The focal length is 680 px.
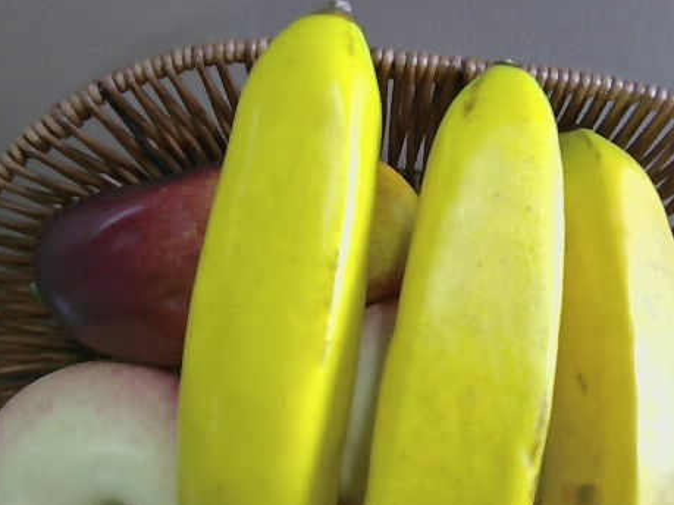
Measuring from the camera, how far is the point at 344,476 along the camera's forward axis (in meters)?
0.164

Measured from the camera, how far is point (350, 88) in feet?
0.525

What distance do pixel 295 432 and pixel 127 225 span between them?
8.2 cm

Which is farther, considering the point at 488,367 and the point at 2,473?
the point at 2,473

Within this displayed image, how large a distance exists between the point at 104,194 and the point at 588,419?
0.487 ft

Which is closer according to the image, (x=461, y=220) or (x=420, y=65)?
(x=461, y=220)

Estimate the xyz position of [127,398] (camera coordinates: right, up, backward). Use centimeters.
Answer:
(-5.9, -4.1, -19.2)

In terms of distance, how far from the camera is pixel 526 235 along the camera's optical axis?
5.78 inches

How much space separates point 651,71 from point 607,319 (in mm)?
121

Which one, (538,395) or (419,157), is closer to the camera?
(538,395)

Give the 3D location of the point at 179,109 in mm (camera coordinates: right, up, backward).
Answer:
(-50, 46, -217)

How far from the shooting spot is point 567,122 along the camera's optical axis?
21.0 centimetres

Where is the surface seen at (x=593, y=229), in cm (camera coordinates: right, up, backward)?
(6.7, 0.6, -17.6)

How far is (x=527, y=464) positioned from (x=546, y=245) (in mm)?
47

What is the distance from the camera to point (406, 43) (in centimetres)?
24.5

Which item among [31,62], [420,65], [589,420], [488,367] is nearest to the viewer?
[488,367]

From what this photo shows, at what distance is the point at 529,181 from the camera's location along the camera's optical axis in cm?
15.1

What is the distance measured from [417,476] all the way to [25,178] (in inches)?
5.94

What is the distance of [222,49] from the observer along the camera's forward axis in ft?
0.665

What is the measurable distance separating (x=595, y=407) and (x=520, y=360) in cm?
3.4

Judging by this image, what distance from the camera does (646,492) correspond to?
0.501 ft

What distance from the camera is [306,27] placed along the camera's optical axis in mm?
168

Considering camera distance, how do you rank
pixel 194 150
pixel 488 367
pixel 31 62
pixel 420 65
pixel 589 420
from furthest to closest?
pixel 31 62 → pixel 194 150 → pixel 420 65 → pixel 589 420 → pixel 488 367
